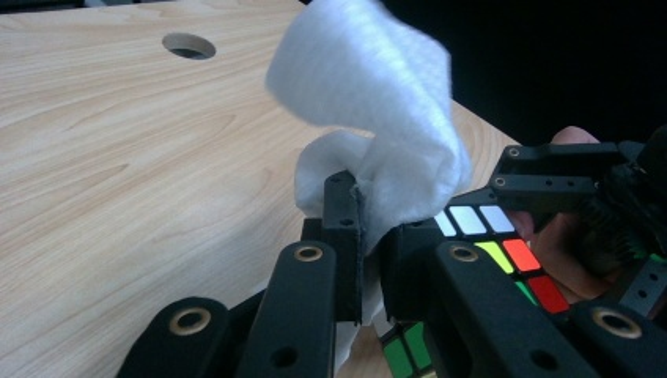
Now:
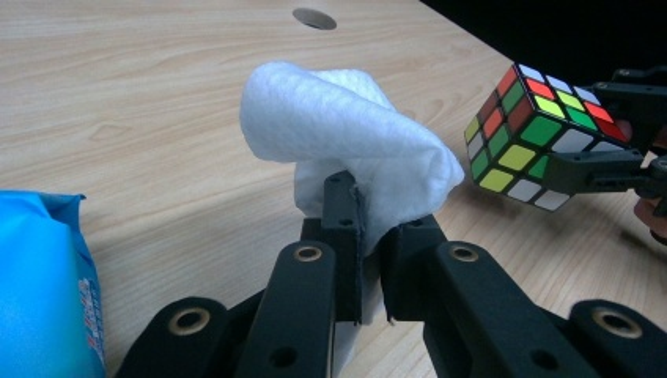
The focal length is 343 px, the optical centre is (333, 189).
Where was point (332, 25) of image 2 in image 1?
[211, 52]
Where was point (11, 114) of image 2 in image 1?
out of view
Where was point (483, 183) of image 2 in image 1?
hidden
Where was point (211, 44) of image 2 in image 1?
[56, 102]
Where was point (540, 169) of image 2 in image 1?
hidden
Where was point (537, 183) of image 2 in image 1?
hidden
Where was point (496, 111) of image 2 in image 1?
hidden
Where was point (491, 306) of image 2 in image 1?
on the gripper
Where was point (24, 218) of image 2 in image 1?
out of view
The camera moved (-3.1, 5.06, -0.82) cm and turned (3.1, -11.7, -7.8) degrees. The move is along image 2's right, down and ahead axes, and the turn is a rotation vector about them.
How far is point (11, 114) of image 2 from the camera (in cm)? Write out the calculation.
Match in image 1: out of view, so can't triangulate
Estimated depth ≈ 18.0 cm
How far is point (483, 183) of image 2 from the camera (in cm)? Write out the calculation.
Match in image 1: hidden, so can't triangulate
Estimated depth ≈ 20.0 cm
